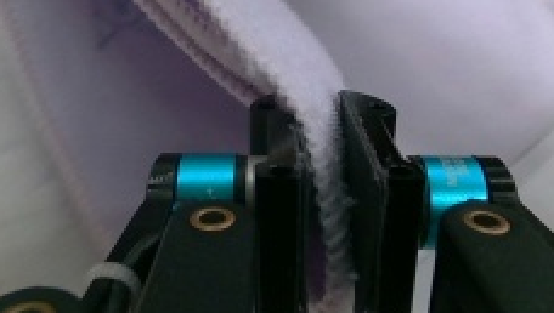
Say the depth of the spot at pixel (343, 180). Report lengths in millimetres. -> 93
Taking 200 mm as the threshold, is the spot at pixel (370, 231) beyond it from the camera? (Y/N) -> N
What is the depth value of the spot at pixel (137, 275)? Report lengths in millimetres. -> 68
